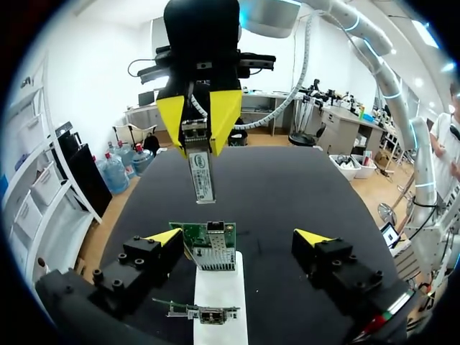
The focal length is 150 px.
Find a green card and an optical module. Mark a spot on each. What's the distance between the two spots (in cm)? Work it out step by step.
Green card: pixel (188, 231), depth ≈ 14.2 cm
Optical module: pixel (201, 177), depth ≈ 11.3 cm
Gap across the image ≈ 6.1 cm
Depth gap = 14.2 - 11.3 = 2.9 cm
Straight-line distance = sqrt(gap across the image^2 + depth gap^2) = sqrt(6.1^2 + 2.9^2) = 6.8 cm
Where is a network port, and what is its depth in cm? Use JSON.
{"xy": [216, 228], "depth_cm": 13.1}
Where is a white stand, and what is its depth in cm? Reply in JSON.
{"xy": [219, 295], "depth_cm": 18.1}
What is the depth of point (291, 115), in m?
2.457
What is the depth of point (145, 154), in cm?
132.6
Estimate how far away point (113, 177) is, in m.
1.283
